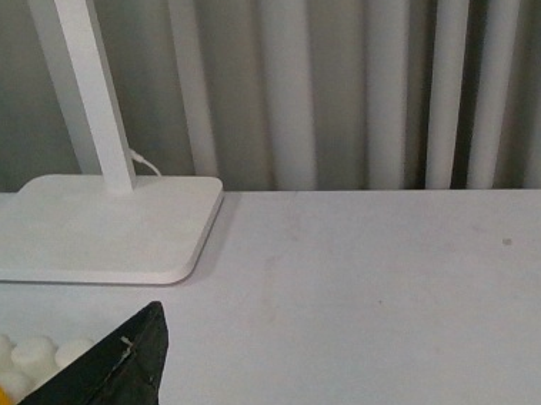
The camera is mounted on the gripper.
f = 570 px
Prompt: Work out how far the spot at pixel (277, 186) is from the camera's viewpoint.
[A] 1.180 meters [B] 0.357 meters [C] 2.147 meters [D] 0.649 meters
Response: D

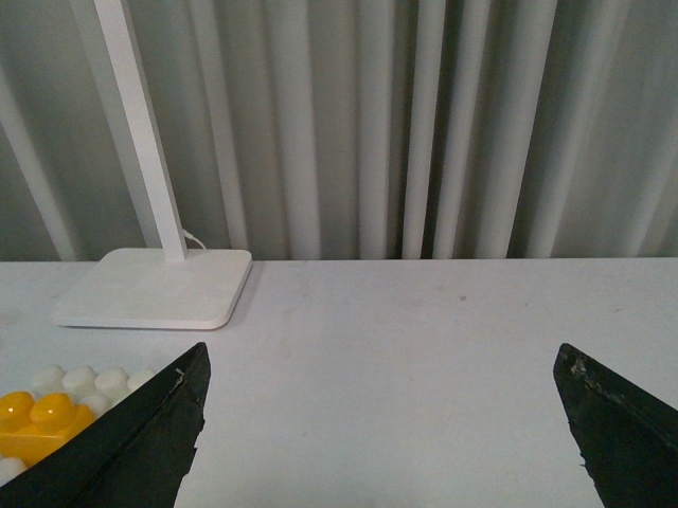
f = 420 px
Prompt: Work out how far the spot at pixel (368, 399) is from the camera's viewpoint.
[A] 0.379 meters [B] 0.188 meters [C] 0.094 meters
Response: A

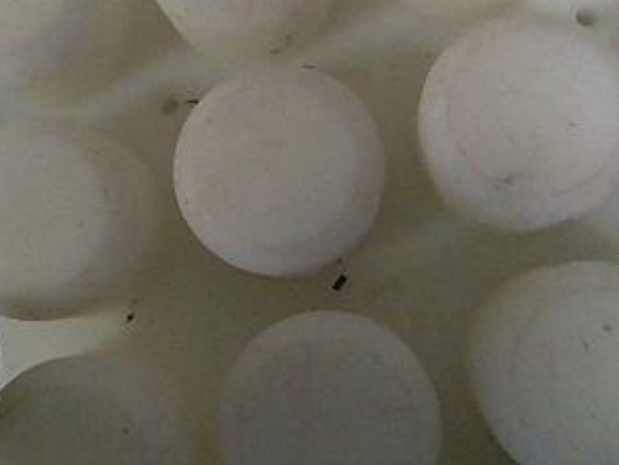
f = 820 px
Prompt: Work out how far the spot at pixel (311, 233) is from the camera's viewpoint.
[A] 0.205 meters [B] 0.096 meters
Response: B

